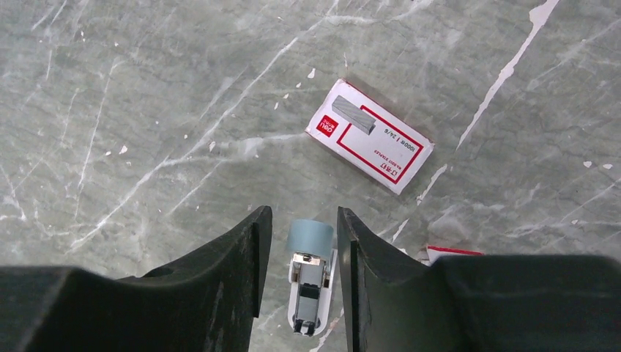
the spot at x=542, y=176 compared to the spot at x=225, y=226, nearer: The spot at x=542, y=176.
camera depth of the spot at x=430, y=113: 19.4 centimetres.
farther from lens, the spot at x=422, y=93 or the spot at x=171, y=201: The spot at x=171, y=201.
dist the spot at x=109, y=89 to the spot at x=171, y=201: 8.9 centimetres.
